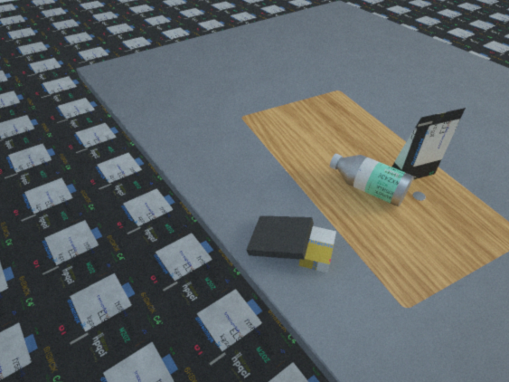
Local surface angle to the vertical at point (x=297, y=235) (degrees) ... 74°
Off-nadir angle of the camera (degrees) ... 46°
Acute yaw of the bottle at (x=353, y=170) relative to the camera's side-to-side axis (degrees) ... 36°
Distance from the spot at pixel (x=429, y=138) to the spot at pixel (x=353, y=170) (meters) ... 0.15 m
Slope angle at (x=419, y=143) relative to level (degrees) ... 90°
